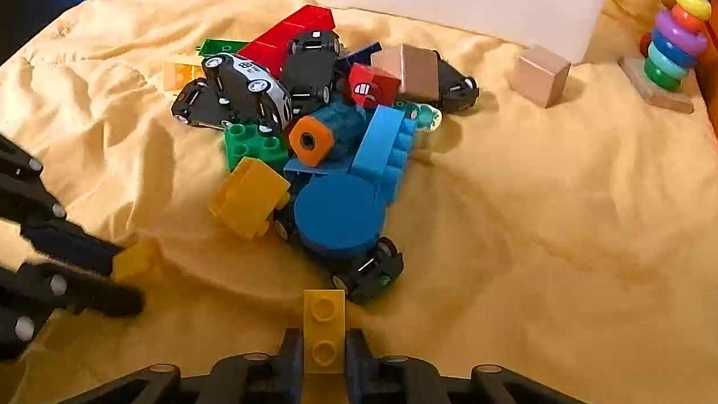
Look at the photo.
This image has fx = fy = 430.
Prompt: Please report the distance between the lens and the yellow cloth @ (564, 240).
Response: Approximately 18.4 centimetres.

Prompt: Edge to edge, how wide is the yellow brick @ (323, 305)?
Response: Approximately 1.3 centimetres.

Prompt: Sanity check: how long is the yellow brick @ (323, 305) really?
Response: Approximately 2.8 centimetres.

